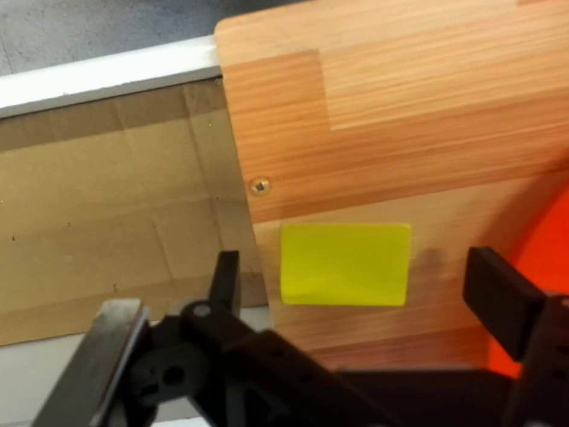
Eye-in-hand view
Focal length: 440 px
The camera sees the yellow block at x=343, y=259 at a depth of 18 centimetres.
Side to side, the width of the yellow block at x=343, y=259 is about 3 centimetres.
